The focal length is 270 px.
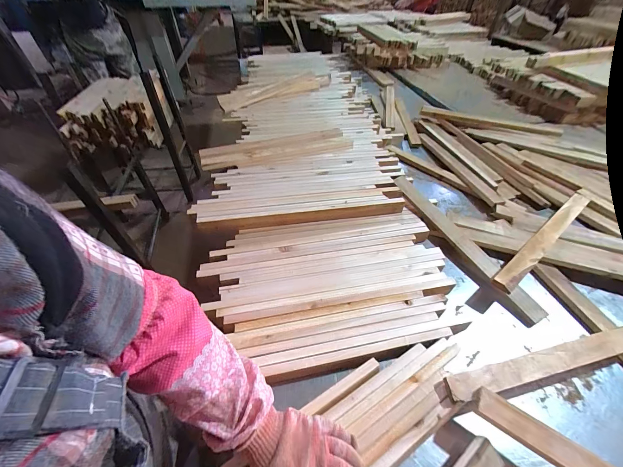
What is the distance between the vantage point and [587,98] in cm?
109.1

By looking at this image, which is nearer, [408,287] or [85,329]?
[85,329]

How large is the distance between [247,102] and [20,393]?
1.205 metres

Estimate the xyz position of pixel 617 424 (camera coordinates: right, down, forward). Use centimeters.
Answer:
(50.5, 31.5, 45.2)

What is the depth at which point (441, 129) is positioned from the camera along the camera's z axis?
1.141 m

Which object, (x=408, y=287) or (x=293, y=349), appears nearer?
(x=293, y=349)

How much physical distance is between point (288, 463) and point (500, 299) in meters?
0.536

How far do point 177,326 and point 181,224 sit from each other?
1.604 m

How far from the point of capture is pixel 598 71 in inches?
50.76

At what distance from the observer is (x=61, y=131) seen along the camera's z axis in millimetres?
1299

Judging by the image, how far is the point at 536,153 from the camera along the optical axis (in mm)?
968

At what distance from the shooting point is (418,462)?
414 mm

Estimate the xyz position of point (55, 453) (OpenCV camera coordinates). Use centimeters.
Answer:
(-15.0, 12.9, 16.0)

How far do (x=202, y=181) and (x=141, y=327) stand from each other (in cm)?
185.3

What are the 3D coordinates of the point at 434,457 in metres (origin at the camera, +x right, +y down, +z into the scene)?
(0.186, 0.341, 0.417)

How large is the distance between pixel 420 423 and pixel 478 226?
50.0 cm

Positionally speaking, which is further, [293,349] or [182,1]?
[182,1]

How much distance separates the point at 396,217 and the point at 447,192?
27.4 centimetres

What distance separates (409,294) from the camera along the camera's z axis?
563mm

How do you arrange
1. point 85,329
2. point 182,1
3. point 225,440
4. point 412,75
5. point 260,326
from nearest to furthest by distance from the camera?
point 85,329 < point 225,440 < point 260,326 < point 412,75 < point 182,1

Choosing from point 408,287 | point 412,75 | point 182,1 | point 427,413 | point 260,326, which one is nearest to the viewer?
point 427,413

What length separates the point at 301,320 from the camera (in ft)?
1.717

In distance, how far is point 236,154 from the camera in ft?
2.793
